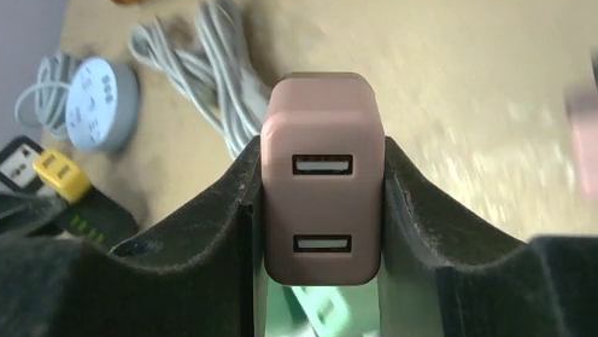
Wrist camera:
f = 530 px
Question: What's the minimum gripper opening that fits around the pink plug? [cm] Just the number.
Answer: 2.5

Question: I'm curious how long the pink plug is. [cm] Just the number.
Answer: 5.1

